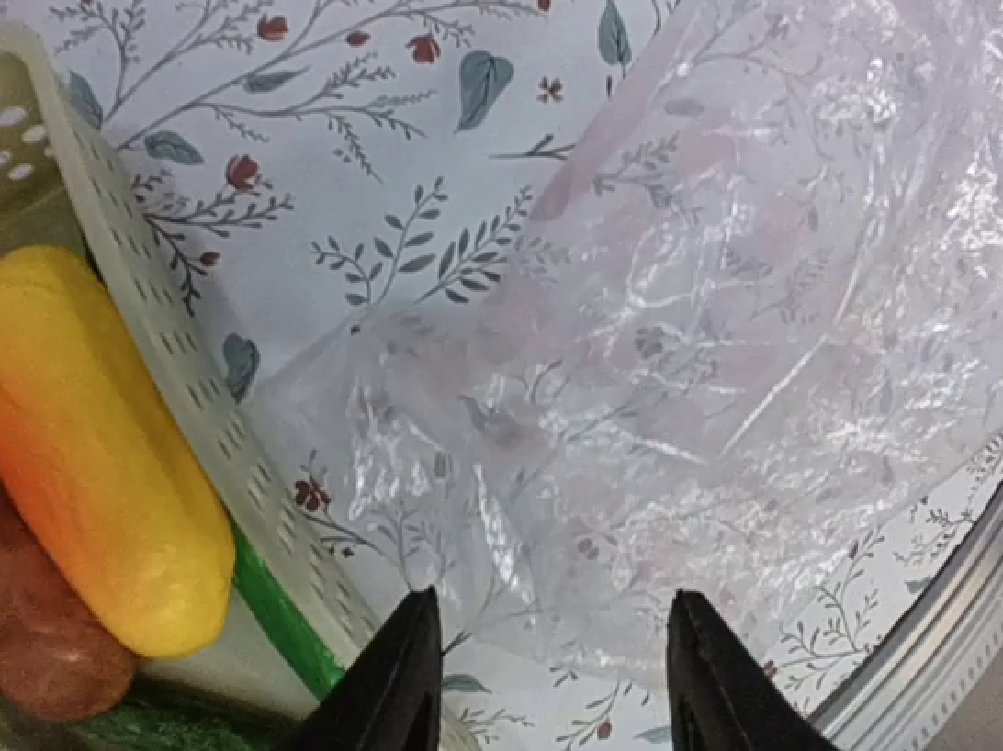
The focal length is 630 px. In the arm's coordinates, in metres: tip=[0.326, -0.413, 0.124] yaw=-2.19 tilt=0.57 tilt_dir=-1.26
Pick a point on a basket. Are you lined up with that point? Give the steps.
Basket: at (307, 595)
Spot straight below the gripper: (427, 454)
Offset right in the image ≈ -0.041 m
Offset up in the image ≈ -0.012 m
Image right, in the arm's axes = (cos(yaw), sin(yaw)) = (cos(-2.19), sin(-2.19)) = (-0.580, -0.814)
Image up, in the arm's axes = (-sin(yaw), cos(yaw)) = (0.814, -0.580)
Move = offset right × image right + offset up × image up = -0.041 × (-0.580, -0.814) + (-0.012) × (0.814, -0.580) = (0.014, 0.040) m
Target = tip + move = (0.326, -0.413) + (0.014, 0.040) = (0.340, -0.373) m
Length of the move = √(0.014² + 0.040²) = 0.042 m
Lined up (within 0.02 m)? 0.042 ≥ 0.02, so no
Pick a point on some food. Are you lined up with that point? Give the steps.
Food: at (103, 476)
Spot straight below the gripper: (427, 454)
Offset right in the image ≈ -0.089 m
Offset up in the image ≈ 0.011 m (as if seen from straight overhead; perspective puts the point's pixel below the landing spot)
Image right, in the arm's axes = (cos(yaw), sin(yaw)) = (cos(-2.19), sin(-2.19)) = (-0.580, -0.814)
Image up, in the arm's axes = (-sin(yaw), cos(yaw)) = (0.814, -0.580)
Move = offset right × image right + offset up × image up = -0.089 × (-0.580, -0.814) + 0.011 × (0.814, -0.580) = (0.061, 0.066) m
Target = tip + move = (0.326, -0.413) + (0.061, 0.066) = (0.387, -0.347) m
Length of the move = √(0.061² + 0.066²) = 0.090 m
Lined up (within 0.02 m)? 0.090 ≥ 0.02, so no
